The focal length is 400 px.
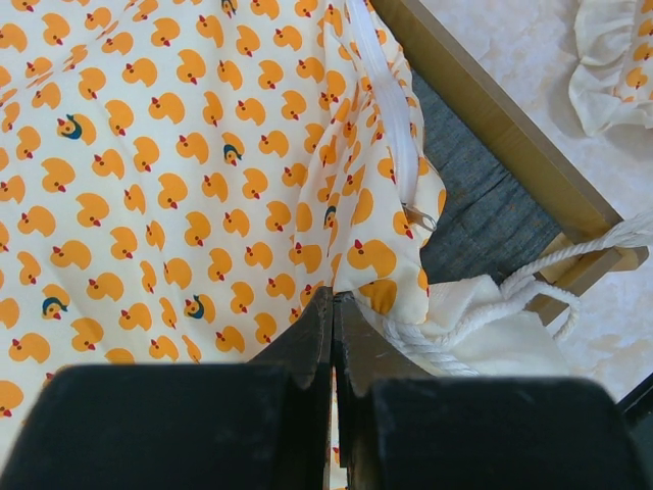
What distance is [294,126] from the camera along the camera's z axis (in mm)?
228

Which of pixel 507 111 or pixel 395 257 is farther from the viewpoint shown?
pixel 507 111

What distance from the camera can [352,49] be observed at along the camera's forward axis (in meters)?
0.222

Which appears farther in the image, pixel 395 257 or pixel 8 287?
pixel 8 287

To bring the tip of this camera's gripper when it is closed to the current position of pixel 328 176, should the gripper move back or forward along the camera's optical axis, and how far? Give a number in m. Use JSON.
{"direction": "forward", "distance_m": 0.055}

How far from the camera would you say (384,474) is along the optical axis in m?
0.029

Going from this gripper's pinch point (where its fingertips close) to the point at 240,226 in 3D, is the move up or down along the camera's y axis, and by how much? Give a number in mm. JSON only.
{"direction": "up", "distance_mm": 30}

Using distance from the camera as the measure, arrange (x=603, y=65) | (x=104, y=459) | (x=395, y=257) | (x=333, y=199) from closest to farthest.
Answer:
1. (x=104, y=459)
2. (x=395, y=257)
3. (x=333, y=199)
4. (x=603, y=65)

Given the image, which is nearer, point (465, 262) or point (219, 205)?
point (219, 205)

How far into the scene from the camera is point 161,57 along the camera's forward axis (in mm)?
195

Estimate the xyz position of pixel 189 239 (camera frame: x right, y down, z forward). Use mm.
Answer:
(-72, -3, 200)

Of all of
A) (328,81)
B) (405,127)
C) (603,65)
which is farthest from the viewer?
(603,65)

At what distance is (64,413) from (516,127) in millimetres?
262

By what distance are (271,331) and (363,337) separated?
0.408 ft

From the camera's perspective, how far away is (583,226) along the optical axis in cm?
24.9

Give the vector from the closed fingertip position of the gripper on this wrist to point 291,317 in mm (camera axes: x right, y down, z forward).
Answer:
(-22, 19, 61)

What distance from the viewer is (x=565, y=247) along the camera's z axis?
0.261m

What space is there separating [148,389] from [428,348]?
0.116m

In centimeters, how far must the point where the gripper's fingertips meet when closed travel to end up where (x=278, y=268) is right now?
7.4

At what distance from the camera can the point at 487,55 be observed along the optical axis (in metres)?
0.362

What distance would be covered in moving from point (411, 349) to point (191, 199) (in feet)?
0.425

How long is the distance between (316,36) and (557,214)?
0.624 ft

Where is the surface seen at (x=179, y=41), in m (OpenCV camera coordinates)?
(-0.076, -0.102, 0.197)

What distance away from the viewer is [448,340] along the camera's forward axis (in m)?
0.138

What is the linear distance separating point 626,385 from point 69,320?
408 millimetres

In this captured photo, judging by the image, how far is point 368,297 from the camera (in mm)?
136

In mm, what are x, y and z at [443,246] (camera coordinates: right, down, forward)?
(75, 1, 268)
